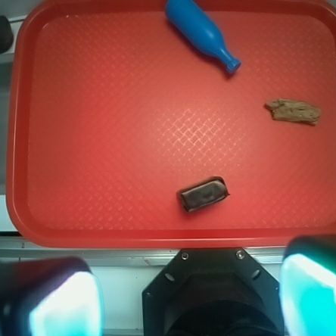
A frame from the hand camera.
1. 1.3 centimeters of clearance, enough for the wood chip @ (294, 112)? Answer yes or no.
no
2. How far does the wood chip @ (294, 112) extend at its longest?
Estimated 6.5 centimeters.
